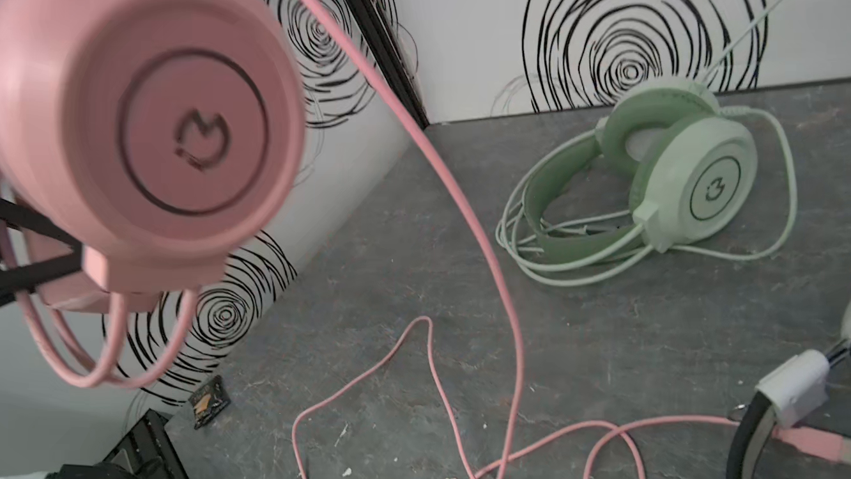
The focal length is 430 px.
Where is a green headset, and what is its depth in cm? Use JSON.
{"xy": [692, 174], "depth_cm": 34.1}
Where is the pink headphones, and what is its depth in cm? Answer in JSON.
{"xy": [142, 126], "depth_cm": 12.0}
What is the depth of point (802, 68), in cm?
47.5
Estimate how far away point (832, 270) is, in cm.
32.3
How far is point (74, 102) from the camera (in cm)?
10.8
